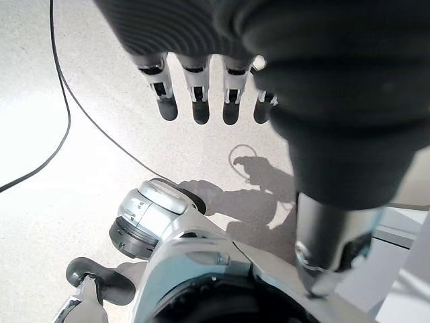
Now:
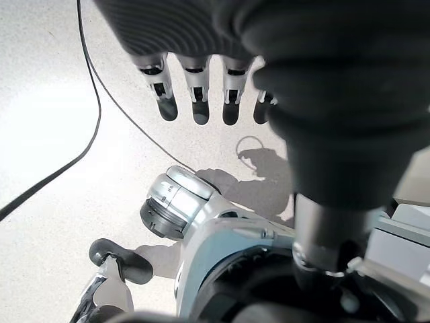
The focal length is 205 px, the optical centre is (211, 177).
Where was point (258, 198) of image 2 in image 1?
[243, 207]
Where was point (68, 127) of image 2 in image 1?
[41, 142]
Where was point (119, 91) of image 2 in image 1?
[95, 104]
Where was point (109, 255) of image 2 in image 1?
[87, 275]
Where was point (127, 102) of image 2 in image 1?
[104, 115]
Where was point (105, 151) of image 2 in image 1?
[82, 165]
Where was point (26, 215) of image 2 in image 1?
out of view
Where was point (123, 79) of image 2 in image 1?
[100, 93]
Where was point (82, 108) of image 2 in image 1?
[56, 123]
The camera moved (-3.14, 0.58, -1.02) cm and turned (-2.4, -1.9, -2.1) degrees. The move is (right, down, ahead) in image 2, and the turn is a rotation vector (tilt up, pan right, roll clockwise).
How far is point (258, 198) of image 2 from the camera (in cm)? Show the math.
In image 1: (243, 207)
Lens distortion: small
Without the rotation = (243, 207) rotated by (2.4, 1.9, 2.1) degrees = (249, 200)
Parallax in x = 249 − 258 = -9 px, too small to triangulate
Depth by eye ≈ 72.5 cm
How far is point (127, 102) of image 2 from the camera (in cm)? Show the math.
In image 1: (104, 115)
Lens distortion: small
Without the rotation = (104, 115) rotated by (2.4, 1.9, 2.1) degrees = (114, 103)
Parallax in x = 114 − 127 = -13 px
Pixels from centre = 114 − 211 = -97 px
Depth = (focal length × move right − pixels from centre × move ahead) / parallax = (205 × (-3.14) − (-97) × (-1.02)) / (-13) = (-643.7 − 98.94) / (-13) = -742.64 / (-13) = 57.1 cm
